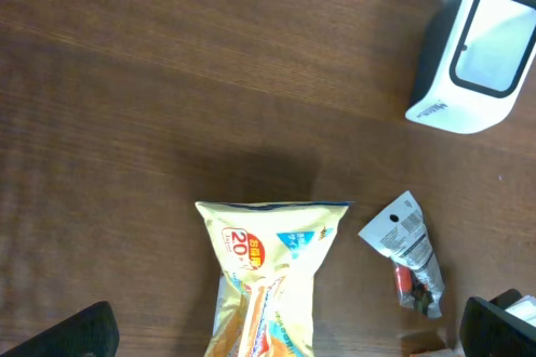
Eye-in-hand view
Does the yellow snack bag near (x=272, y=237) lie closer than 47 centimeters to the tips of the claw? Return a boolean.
True
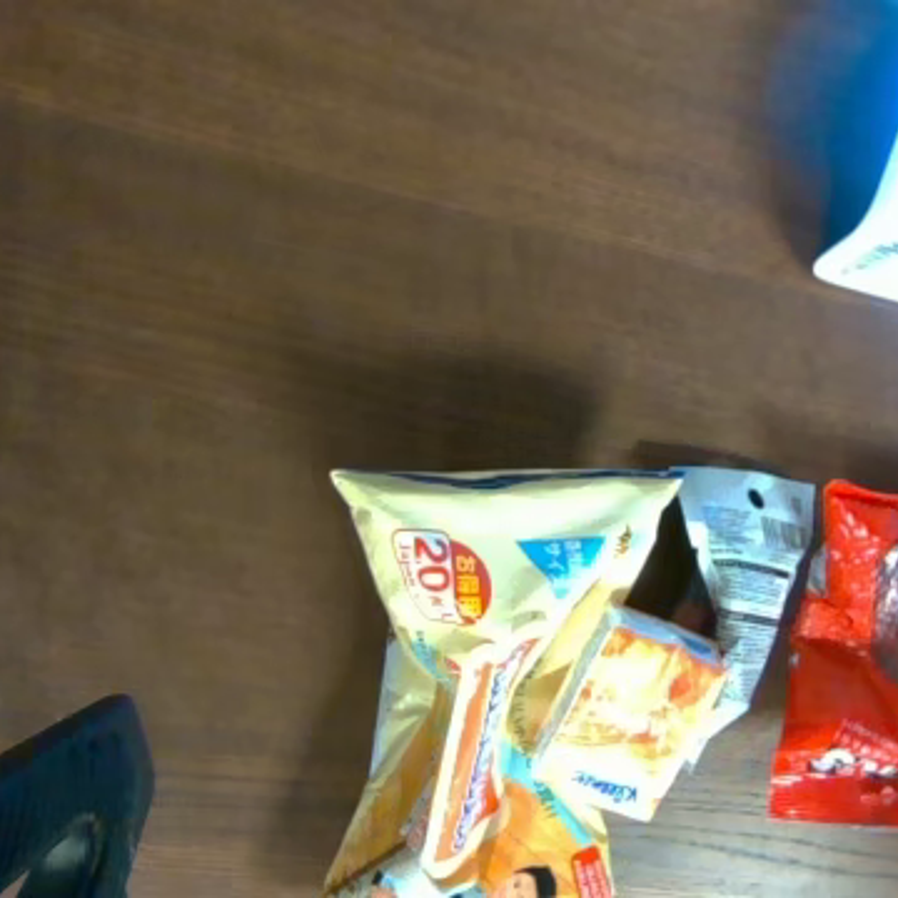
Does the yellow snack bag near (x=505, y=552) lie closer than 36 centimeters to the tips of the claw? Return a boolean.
True
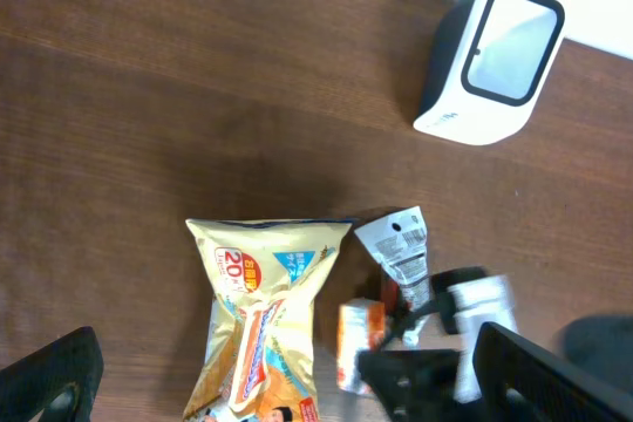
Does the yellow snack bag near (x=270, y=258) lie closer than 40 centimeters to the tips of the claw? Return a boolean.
True
